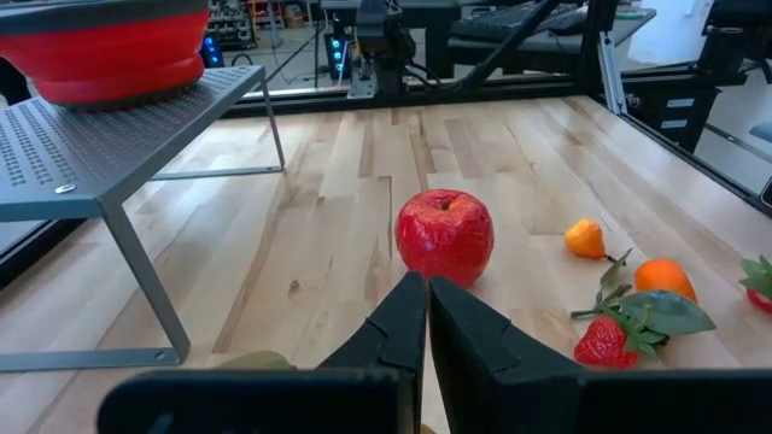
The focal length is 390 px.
1. From the wrist camera, does the red tomato-like fruit at (443,230) show up left or right of the gripper?
Right.
2. Align with the strawberry at (598,350): left or right?
Right.
3. you need to point at the strawberry at (598,350) - up or down in your camera picture?
Down.
4. How far ahead of the fingertips is the red tomato-like fruit at (443,230), measured along the gripper's pointing direction, in centimetres?
17 centimetres.
5. i need the depth for the strawberry at (598,350)
Answer in centimetres.
24 centimetres.
